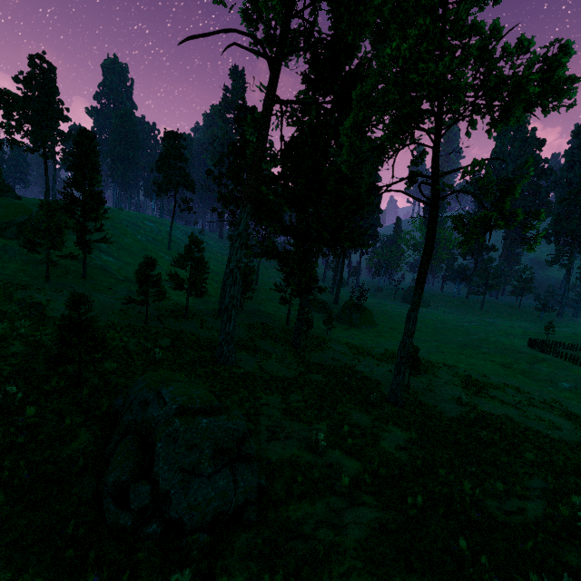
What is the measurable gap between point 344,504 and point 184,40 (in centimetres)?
2360

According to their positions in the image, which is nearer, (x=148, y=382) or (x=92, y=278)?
(x=148, y=382)

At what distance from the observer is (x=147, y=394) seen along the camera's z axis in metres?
8.76

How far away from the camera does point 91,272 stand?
3716cm

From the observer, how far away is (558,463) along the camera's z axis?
13.6m

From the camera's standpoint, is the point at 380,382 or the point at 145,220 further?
the point at 145,220

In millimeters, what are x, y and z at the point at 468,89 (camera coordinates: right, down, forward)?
(7196, -8112, 11719)

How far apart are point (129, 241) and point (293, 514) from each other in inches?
2421

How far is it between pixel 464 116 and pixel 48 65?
210 ft

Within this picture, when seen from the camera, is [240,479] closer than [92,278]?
Yes

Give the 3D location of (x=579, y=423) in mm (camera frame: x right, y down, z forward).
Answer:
(22177, 10201, 22281)

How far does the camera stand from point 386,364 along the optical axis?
30.8 meters

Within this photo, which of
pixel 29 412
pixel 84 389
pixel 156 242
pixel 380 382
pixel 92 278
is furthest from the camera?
pixel 156 242

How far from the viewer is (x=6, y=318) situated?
745 inches

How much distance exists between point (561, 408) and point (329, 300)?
1781 inches

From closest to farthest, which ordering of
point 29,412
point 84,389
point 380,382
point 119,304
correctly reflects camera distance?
point 29,412, point 84,389, point 380,382, point 119,304

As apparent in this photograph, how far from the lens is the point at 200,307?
39969 mm

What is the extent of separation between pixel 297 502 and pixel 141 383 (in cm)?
634

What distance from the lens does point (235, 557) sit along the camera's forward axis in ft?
19.6

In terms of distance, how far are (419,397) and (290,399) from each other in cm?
1242

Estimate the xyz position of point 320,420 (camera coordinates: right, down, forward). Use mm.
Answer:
(1417, 6071, 13539)

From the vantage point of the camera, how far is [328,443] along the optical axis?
11555mm

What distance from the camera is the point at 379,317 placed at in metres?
57.3
